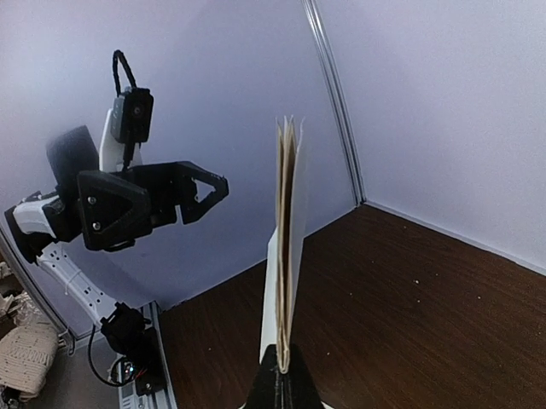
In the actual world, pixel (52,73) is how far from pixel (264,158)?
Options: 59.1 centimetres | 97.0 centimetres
59.1 centimetres
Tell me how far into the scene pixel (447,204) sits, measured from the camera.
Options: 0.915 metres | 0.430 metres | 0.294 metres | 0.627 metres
0.627 metres
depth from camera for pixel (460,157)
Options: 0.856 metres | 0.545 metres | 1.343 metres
0.545 metres
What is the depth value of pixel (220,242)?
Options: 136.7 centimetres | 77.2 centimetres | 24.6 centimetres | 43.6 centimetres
77.2 centimetres
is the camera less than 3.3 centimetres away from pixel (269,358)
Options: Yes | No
No
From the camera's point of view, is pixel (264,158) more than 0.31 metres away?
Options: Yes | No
Yes
